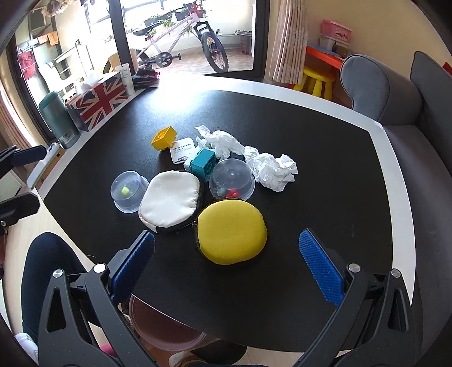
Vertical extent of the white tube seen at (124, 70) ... 10.2 cm.
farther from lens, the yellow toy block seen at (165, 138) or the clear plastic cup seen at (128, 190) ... The yellow toy block.
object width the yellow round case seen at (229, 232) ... 6.9 cm.
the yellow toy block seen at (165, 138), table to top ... 3.2 cm.
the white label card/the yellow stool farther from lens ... The yellow stool.
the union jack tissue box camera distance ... 31.8 cm.
